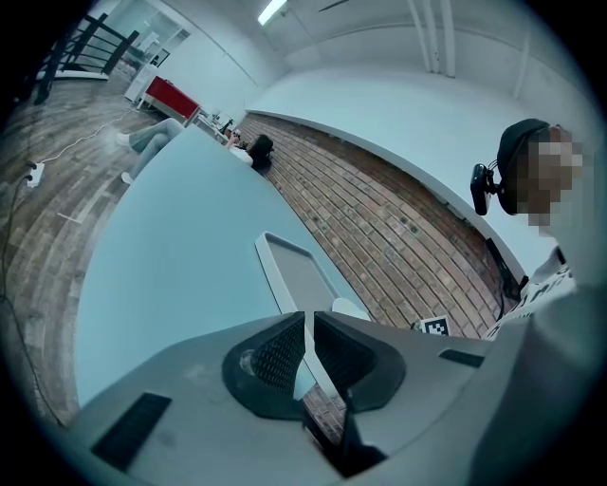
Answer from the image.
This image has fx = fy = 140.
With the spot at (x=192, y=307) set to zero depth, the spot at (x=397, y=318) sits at 460 millimetres.
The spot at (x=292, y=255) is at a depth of 360 millimetres.
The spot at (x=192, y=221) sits 177 millimetres from the camera.
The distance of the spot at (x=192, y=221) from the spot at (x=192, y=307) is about 131 millimetres.
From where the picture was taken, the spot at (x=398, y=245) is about 654 millimetres away.
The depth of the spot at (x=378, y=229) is 724 millimetres.
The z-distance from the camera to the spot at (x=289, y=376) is 79 millimetres.
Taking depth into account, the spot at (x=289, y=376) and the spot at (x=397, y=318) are 709 millimetres apart.
